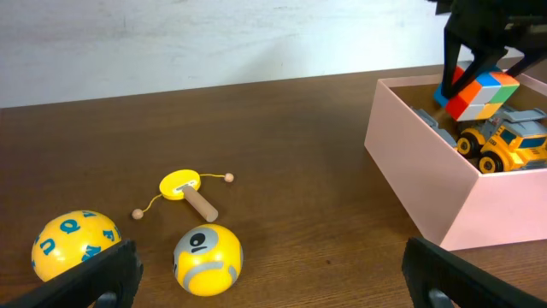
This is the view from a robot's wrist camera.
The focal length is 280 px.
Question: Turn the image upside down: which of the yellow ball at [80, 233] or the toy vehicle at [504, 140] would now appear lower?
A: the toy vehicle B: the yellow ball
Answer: A: the toy vehicle

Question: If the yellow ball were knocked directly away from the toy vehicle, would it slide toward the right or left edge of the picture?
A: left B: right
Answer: A: left

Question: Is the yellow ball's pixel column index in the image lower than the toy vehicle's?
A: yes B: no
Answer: A: yes

